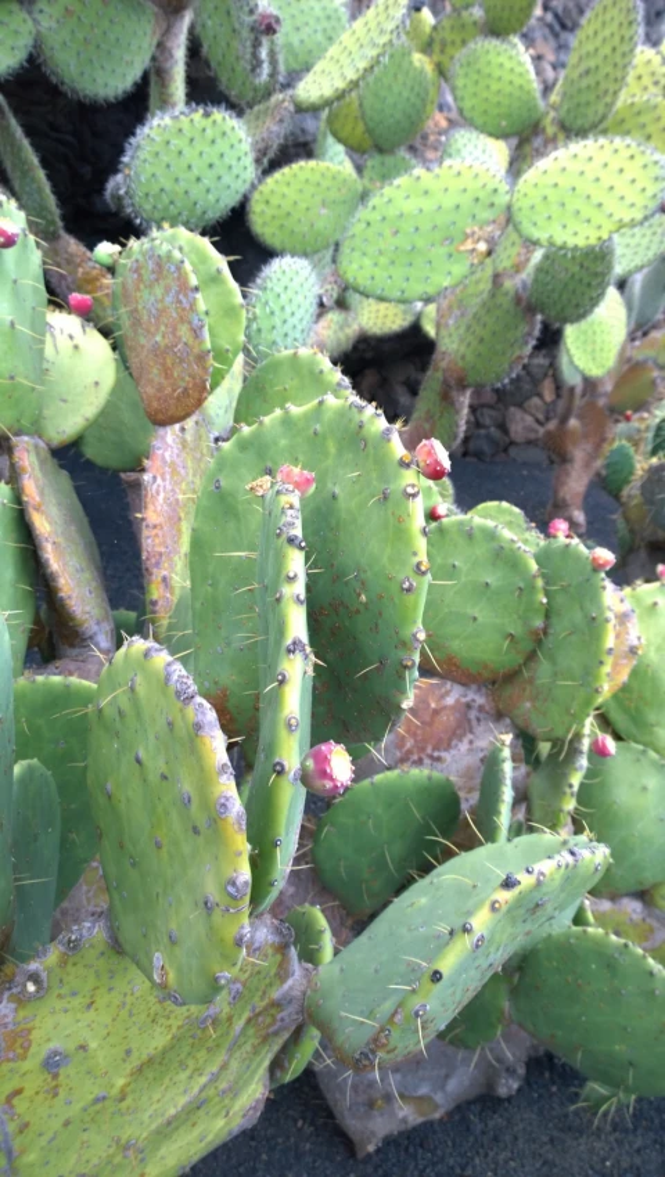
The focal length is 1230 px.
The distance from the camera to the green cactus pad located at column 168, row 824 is 84.6 centimetres.
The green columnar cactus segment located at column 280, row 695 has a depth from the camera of 84.4 centimetres.
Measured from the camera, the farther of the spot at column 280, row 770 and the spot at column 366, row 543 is the spot at column 366, row 543.
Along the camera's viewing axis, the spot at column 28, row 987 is 94.7 centimetres out.
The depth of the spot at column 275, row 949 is 106.4 centimetres.
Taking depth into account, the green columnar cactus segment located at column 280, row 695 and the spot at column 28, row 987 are 32.5 centimetres apart.
